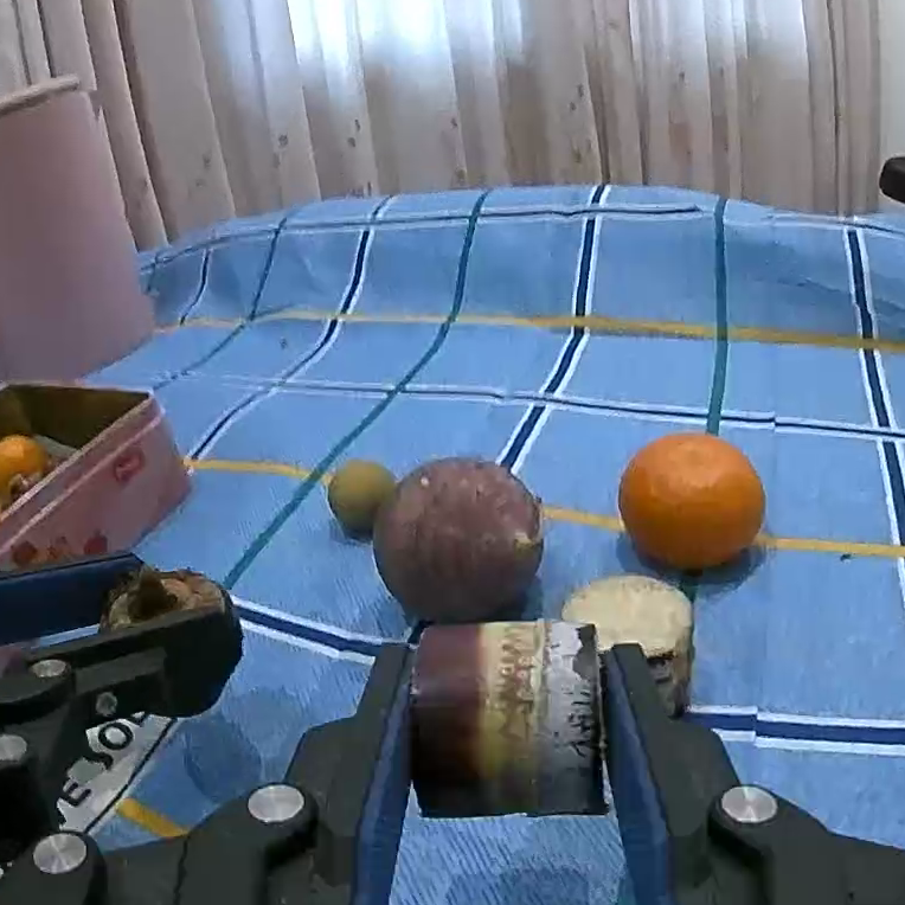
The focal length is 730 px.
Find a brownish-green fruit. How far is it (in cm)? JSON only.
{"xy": [360, 487], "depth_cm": 26.1}
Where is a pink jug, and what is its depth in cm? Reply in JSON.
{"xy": [24, 172], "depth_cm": 38.2}
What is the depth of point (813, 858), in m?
0.064
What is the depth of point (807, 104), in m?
1.759
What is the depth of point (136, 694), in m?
0.123
